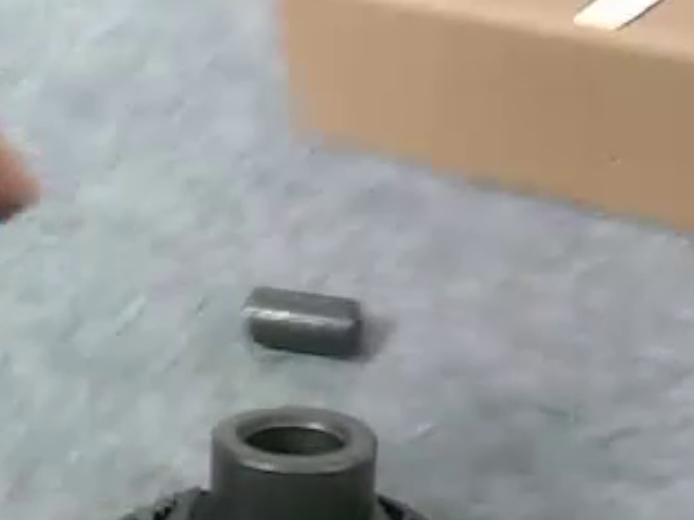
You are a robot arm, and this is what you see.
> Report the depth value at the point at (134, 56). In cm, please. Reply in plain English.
About 43 cm.
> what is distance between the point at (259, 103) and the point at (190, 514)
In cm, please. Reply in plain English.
About 28 cm, straight-line.
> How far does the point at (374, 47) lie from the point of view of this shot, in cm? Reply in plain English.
Looks like 33 cm.
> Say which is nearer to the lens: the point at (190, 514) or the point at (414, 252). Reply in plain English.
The point at (190, 514) is in front.
